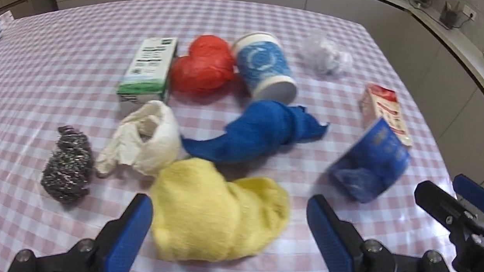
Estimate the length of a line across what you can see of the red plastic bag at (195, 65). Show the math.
True size ≈ 7.8 cm
Edges: (172, 66), (234, 64)
Apparent size = √((234 - 172)² + (66 - 64)²) = 62 px
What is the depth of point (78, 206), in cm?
19.4
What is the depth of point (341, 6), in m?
1.412
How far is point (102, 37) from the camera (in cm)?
40.4
